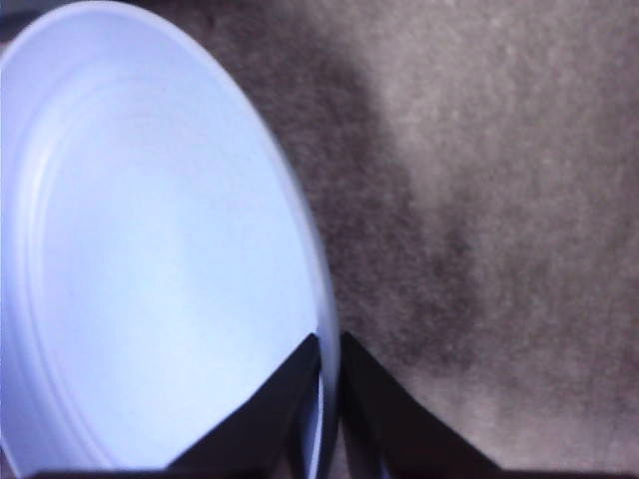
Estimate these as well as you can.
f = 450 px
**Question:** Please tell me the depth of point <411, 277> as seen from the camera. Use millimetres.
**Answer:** 121 mm

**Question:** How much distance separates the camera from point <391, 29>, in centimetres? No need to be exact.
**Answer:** 12 cm

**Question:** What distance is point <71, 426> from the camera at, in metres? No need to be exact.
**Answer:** 0.20 m

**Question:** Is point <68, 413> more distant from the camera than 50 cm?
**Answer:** no

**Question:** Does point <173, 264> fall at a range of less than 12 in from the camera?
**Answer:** yes

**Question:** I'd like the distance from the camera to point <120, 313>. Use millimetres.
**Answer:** 184 mm

